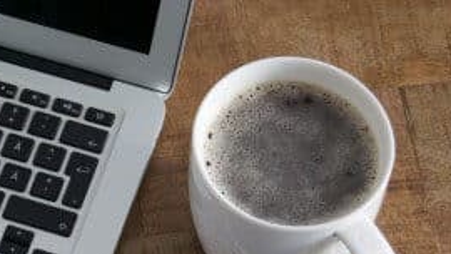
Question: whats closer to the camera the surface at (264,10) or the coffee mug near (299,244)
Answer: the coffee mug near (299,244)

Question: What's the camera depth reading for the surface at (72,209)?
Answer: 88.7 centimetres.

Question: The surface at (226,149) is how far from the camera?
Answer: Estimated at 85.0 centimetres.

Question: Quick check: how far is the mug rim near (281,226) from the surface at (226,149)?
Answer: Best guess: 6.0 centimetres.

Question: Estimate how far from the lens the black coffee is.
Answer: 85.0 centimetres.

